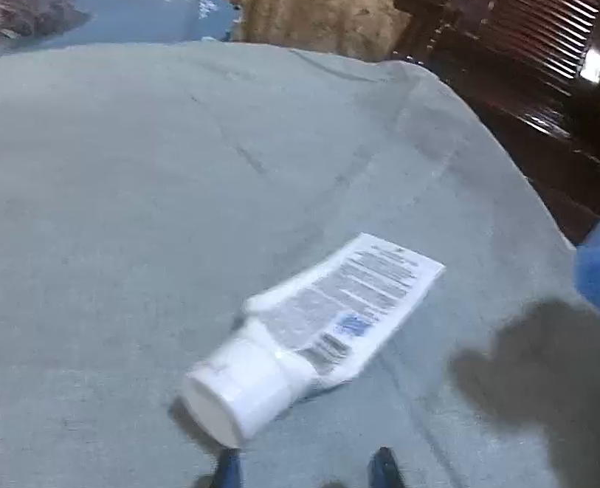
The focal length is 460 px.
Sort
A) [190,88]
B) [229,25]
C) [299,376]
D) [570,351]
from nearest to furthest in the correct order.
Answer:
[299,376]
[570,351]
[190,88]
[229,25]

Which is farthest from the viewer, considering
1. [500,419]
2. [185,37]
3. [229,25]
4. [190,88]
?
[229,25]

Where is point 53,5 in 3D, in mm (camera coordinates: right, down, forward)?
(-285, -303, 429)

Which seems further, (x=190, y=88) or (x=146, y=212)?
(x=190, y=88)

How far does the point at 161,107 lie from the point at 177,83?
0.117 ft

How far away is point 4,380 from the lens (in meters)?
0.131

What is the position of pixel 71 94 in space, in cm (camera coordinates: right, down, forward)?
(-17.2, -12.4, 30.4)

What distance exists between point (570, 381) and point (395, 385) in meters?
0.093

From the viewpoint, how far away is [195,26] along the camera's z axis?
70.6 centimetres

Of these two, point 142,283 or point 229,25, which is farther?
point 229,25

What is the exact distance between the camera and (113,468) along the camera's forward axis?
4.63 inches

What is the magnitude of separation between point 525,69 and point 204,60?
1.505 m

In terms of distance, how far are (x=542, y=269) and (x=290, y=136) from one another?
0.176 m

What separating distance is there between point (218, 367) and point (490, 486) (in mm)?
106

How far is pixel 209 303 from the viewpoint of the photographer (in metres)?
0.177

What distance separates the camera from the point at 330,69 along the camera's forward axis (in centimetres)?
38.7

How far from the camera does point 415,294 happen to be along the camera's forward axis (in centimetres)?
19.0

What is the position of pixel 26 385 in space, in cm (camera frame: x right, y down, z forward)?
(-9.6, 4.4, 13.1)

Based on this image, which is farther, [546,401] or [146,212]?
[146,212]

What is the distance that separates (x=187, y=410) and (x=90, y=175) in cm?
15.3

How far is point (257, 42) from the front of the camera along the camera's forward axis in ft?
6.773

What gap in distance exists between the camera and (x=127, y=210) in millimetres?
211

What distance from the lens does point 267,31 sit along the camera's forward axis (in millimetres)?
2022
